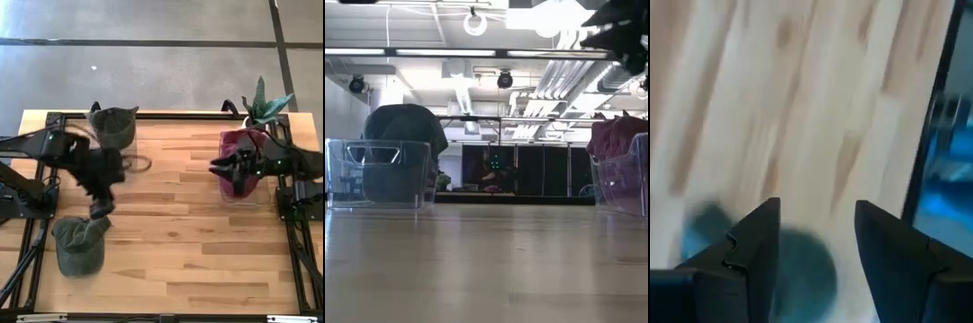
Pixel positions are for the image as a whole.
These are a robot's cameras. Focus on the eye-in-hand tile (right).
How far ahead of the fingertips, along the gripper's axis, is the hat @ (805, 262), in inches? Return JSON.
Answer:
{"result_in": 8.3}
